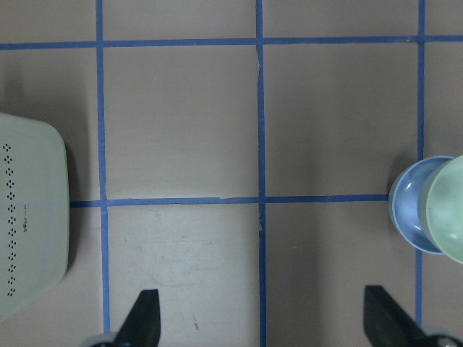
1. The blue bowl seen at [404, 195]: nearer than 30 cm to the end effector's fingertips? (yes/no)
No.
